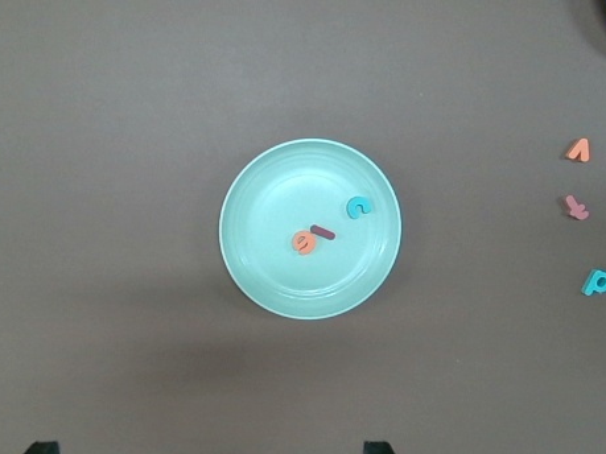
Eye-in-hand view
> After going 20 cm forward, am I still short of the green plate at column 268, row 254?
Yep.
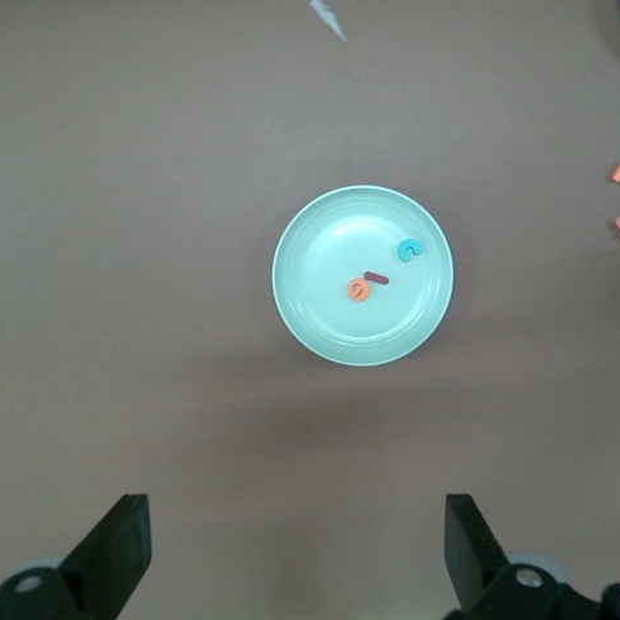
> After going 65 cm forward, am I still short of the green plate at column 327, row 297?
Nope.
